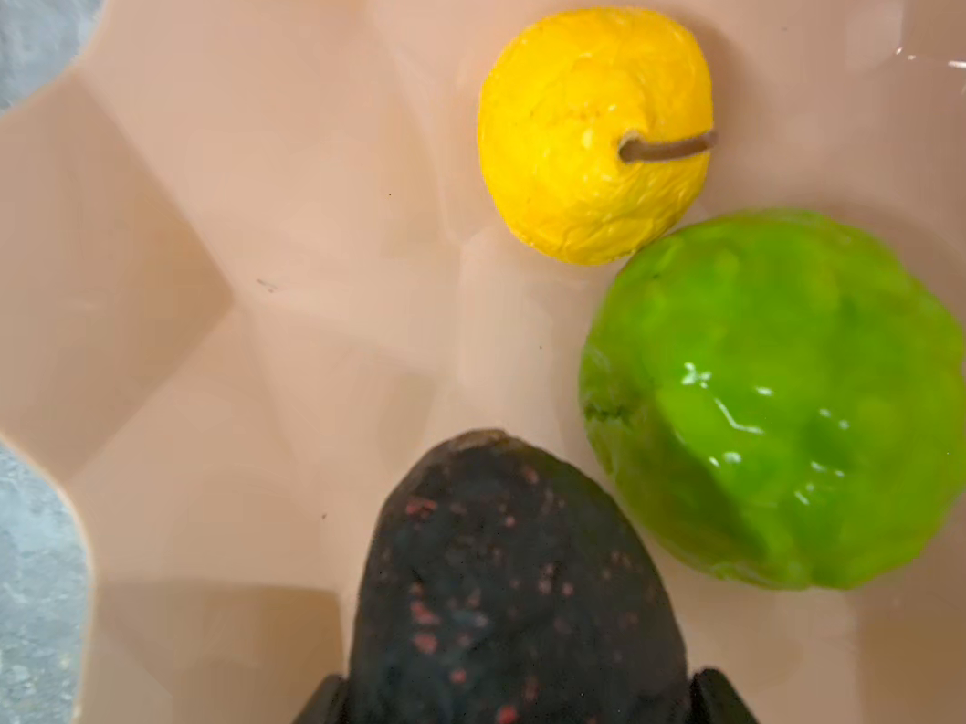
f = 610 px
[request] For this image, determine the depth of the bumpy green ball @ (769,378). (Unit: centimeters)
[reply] roughly 9.9 centimeters
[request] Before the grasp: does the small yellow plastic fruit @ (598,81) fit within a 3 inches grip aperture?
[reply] yes
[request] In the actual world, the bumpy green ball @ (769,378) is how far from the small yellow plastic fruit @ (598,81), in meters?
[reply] roughly 0.056 meters
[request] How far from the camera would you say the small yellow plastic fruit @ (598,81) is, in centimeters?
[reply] roughly 10.7 centimeters
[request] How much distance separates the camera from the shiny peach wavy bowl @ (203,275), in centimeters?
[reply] roughly 13.2 centimeters
